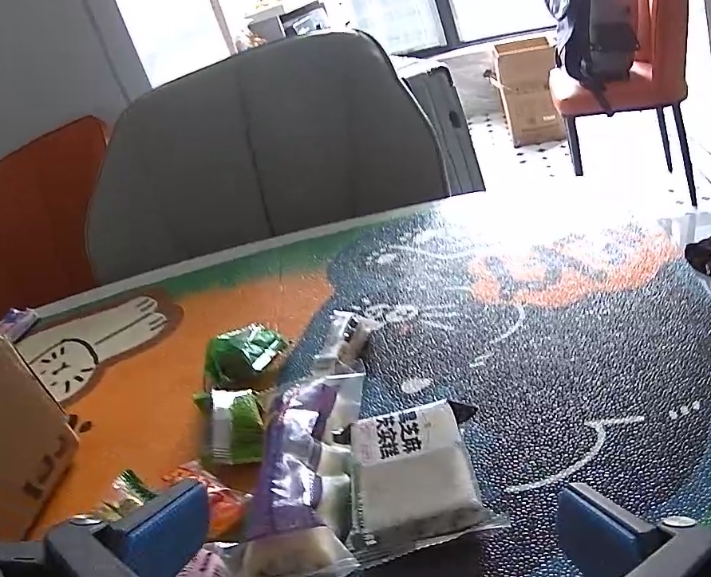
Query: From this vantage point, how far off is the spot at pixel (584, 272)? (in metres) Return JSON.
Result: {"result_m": 0.367}
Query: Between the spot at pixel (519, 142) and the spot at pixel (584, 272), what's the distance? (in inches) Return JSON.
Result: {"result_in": 90.6}
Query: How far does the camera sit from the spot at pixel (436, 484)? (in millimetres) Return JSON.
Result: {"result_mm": 232}
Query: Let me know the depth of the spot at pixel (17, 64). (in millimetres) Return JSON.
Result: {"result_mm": 928}
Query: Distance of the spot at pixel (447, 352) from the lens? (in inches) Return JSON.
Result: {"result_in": 13.4}
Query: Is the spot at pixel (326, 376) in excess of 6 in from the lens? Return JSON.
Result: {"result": true}
